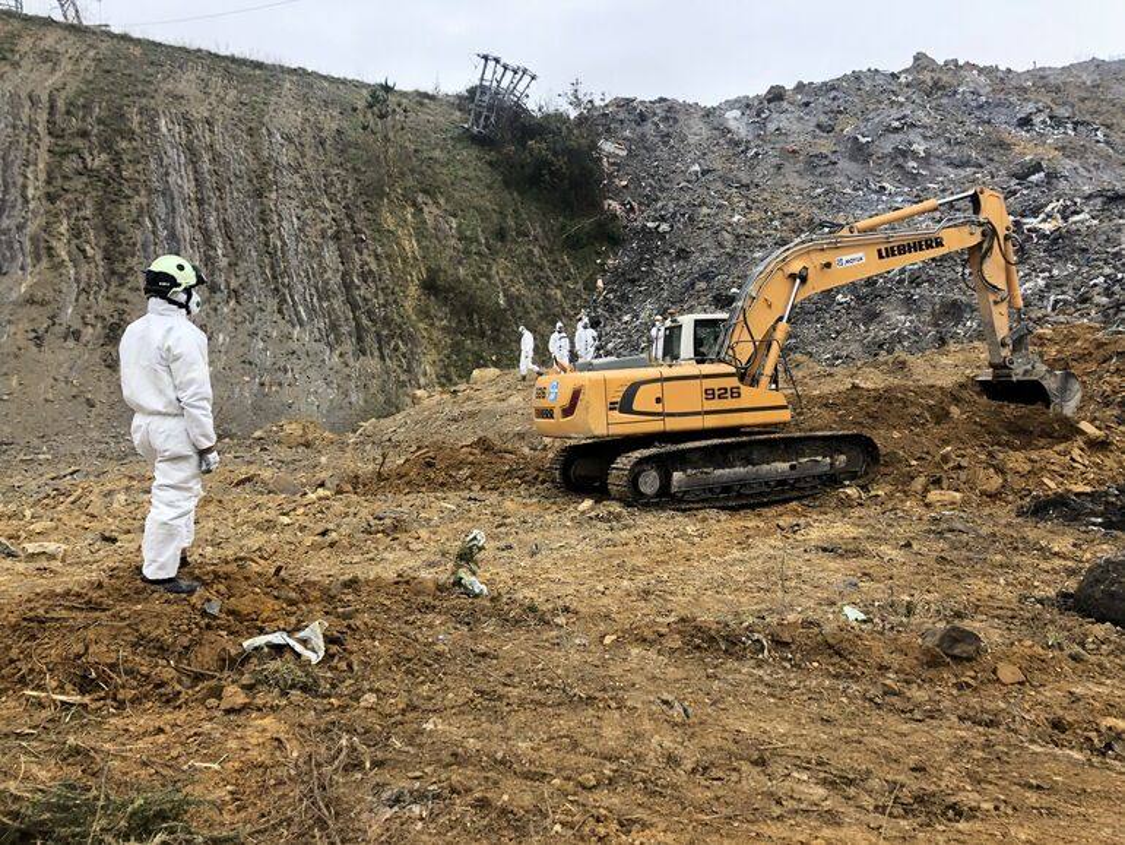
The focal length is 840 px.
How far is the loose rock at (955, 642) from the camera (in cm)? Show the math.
Edge pixels: (923, 638), (987, 648)
Actual size ≈ 33.1 cm
Apparent size = √((987 - 923)² + (648 - 638)²) = 65 px
Depth = focal length × actual size / apparent size = 840 × 33.1 / 65 = 427.8 cm
